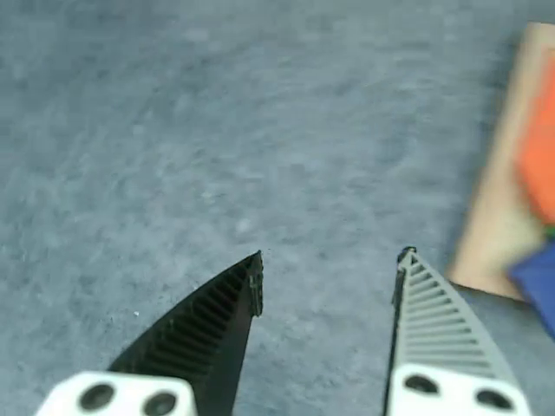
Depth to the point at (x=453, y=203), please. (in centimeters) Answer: 18.7 centimeters
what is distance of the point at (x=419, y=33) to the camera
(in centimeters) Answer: 17.3 centimeters
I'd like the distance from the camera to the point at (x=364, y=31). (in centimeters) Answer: 17.4 centimeters
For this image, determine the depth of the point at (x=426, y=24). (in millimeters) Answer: 172 millimeters
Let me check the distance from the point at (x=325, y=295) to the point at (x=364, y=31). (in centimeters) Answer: 12.7 centimeters
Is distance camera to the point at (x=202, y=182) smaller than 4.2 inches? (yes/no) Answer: no
